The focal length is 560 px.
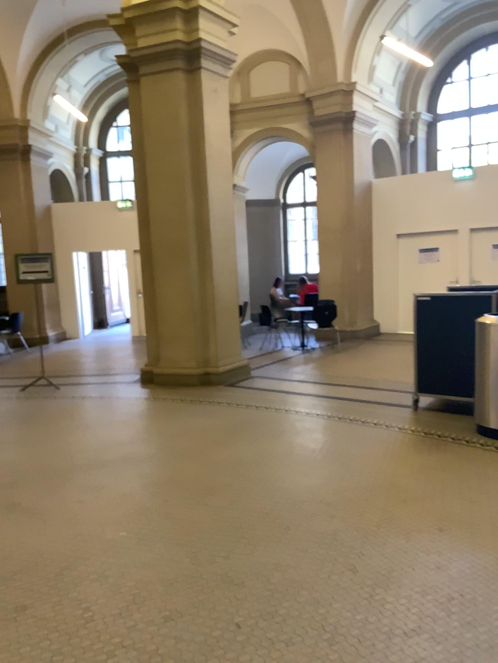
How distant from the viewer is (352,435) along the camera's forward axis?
4.86m

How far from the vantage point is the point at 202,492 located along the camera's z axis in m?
3.80

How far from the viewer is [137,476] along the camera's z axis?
4113 mm

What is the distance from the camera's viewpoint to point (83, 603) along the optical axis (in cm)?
261

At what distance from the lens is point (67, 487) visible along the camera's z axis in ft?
13.0

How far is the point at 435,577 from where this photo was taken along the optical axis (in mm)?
2701

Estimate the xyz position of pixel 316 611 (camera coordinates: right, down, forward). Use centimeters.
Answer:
(30, 128, 248)

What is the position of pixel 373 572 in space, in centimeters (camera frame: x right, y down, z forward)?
(62, 123, 276)

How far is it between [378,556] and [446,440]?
1966 millimetres

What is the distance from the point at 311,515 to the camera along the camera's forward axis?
3385 mm

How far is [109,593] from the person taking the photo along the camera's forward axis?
8.81 ft

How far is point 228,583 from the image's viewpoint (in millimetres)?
2723

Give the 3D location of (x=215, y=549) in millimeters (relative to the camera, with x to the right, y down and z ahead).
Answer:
(-178, 1227, 3039)

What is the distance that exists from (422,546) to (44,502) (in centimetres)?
242

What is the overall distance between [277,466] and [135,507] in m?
1.14
